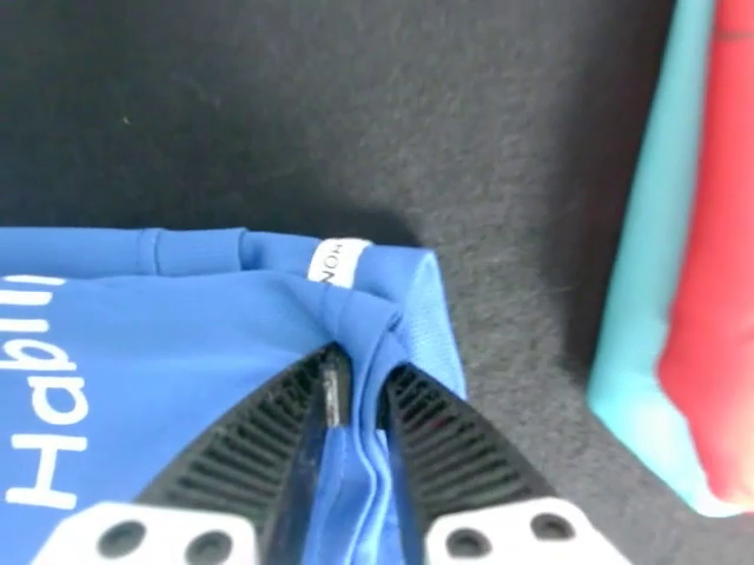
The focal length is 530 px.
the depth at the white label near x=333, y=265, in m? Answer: About 0.139 meters
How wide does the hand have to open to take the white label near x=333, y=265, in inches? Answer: About 0.5 inches
